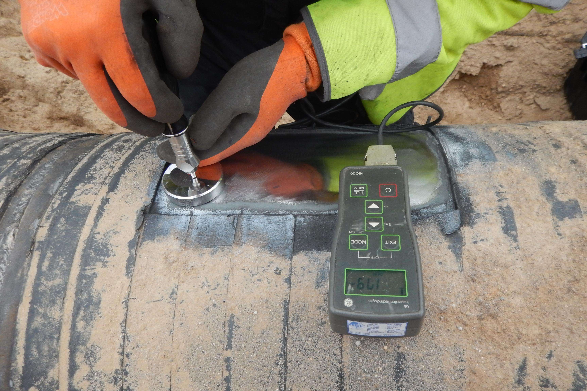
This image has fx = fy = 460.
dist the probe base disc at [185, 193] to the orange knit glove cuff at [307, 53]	18cm.
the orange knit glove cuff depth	44cm.
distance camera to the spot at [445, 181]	43cm.
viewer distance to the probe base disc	44cm.
